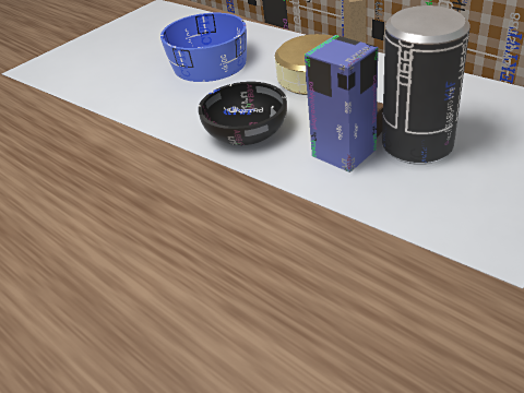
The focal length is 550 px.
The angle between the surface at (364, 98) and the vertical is 0°.
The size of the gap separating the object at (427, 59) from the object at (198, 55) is 20.9 centimeters.
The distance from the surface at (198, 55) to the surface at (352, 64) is 24.5 centimeters.
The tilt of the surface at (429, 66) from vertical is 0°.
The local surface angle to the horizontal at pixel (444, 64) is 90°.
